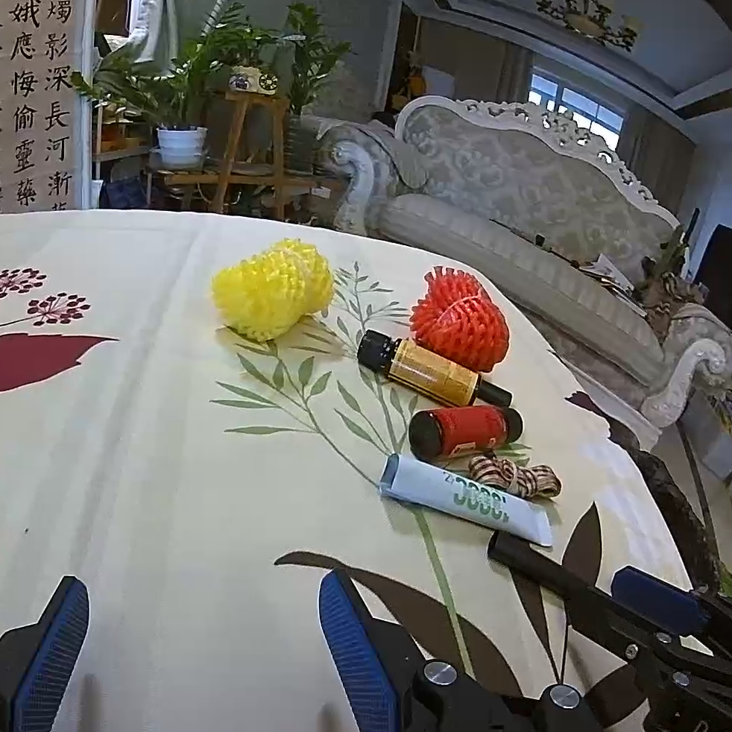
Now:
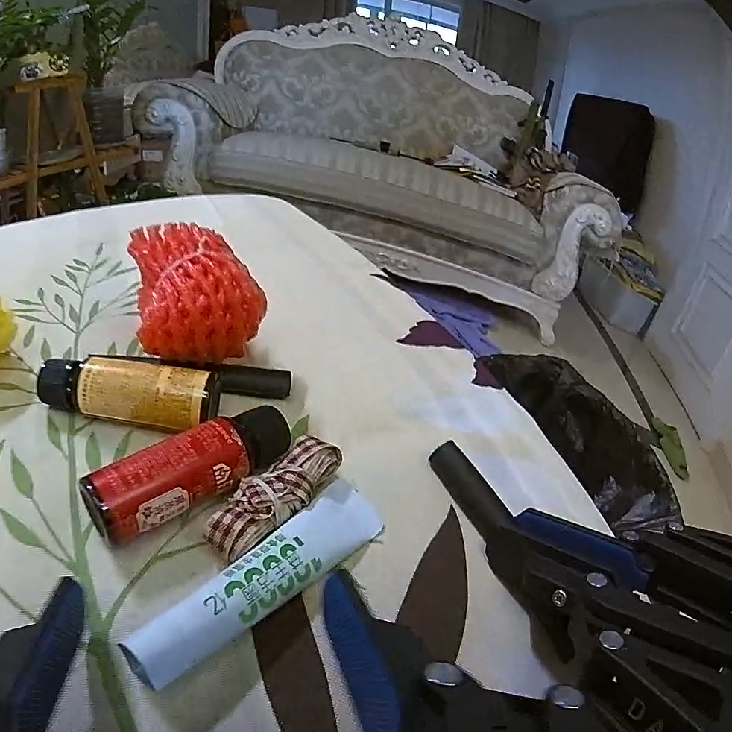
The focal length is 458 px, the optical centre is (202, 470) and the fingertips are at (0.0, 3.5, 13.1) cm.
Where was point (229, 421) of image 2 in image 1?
[493, 407]
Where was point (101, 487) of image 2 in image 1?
[440, 420]
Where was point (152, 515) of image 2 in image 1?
[458, 442]
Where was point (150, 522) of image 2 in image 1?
[455, 447]
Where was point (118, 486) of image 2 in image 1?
[450, 423]
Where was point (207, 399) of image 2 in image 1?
[477, 391]
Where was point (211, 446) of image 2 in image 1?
[492, 422]
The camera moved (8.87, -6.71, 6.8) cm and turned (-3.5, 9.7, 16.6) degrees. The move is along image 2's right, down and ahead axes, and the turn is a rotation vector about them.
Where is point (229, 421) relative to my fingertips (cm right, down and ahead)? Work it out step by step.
Match in image 1: (493, 407)
Lens distortion: too large to triangulate
Estimated depth ~ 15.1 cm
Right of the camera = (x - centre x) * depth / focal length = (229 - 202) * 15.1 / 458 = 0.9 cm
Down from the camera = (y - centre y) * depth / focal length = (421 - 470) * 15.1 / 458 = -1.6 cm
From the fingertips = (right, down, depth) - fingertips = (0.9, -1.6, 15.1) - (0.0, 3.5, 13.1) = (0.9, -5.1, 2.0) cm
Between the fingers? no
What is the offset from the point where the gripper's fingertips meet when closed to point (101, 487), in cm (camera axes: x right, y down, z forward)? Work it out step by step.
Match in image 1: (440, 420)
Lens distortion: too large to triangulate
Estimated depth ~ 13.0 cm
Right of the camera = (x - centre x) * depth / focal length = (101 - 202) * 13.0 / 458 = -2.9 cm
Down from the camera = (y - centre y) * depth / focal length = (487 - 470) * 13.0 / 458 = 0.5 cm
From the fingertips = (right, down, depth) - fingertips = (-2.9, 0.5, 13.0) - (0.0, 3.5, 13.1) = (-2.9, -3.0, -0.1) cm
Between the fingers? no
